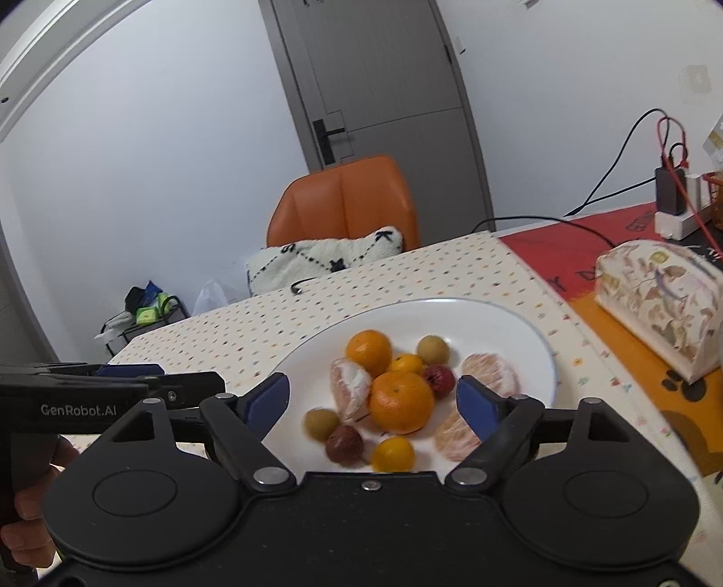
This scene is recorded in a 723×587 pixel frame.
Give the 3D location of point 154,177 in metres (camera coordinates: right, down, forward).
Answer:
(-1.213, -0.675, 1.514)

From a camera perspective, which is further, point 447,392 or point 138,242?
point 138,242

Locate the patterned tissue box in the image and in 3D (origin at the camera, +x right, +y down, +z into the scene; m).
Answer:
(660, 307), at (0.209, 0.007, 0.177)

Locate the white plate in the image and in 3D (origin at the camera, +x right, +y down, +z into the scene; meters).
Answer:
(520, 334), at (0.103, 0.025, 0.216)

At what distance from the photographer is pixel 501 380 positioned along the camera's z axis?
0.191 metres

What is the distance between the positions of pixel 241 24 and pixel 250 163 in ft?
2.656

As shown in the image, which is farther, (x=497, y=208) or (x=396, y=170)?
(x=497, y=208)

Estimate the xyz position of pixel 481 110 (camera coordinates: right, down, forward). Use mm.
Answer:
(521, -889, 1356)

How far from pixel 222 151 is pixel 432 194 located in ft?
3.674

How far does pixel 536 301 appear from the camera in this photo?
11.70 inches

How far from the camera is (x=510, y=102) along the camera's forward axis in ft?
3.526

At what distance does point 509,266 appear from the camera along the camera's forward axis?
383 mm

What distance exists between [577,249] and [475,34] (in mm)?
1264

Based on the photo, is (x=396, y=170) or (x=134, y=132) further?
(x=134, y=132)

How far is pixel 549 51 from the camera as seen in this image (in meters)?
0.695

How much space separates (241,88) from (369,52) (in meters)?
0.666

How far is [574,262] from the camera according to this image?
1.167 ft

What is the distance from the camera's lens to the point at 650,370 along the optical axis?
181 mm

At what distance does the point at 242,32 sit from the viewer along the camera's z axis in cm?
123.8
